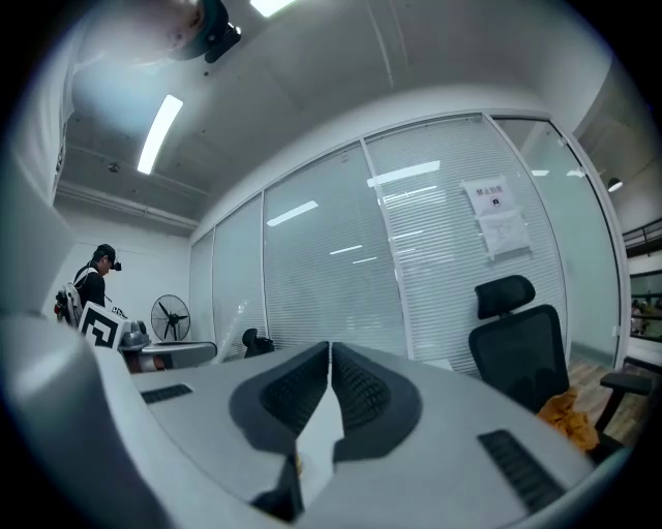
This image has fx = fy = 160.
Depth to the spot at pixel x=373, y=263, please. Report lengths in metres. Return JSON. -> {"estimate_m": 0.92}
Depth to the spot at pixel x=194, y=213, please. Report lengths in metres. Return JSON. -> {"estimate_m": 2.59}
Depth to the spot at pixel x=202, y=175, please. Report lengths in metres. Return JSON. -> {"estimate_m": 2.24}
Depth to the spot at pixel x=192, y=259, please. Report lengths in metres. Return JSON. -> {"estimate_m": 2.25}
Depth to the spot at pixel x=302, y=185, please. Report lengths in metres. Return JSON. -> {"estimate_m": 1.28}
